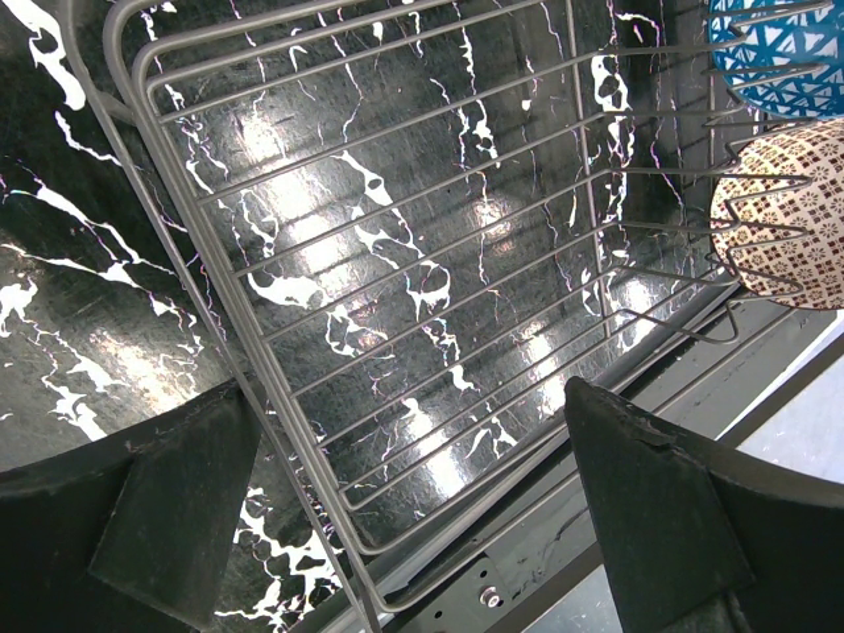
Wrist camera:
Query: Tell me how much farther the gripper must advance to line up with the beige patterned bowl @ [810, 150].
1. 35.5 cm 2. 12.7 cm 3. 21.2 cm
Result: 3.
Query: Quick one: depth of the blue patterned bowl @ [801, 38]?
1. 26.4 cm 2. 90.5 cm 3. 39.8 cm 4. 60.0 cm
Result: 1.
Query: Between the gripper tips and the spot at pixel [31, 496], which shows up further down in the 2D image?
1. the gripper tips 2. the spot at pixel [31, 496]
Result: 2.
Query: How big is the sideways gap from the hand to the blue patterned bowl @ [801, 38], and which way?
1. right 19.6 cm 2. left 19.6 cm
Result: 1.
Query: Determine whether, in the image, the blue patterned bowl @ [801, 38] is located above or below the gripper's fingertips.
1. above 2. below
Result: 1.
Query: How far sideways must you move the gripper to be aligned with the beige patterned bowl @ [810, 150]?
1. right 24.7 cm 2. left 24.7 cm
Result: 1.
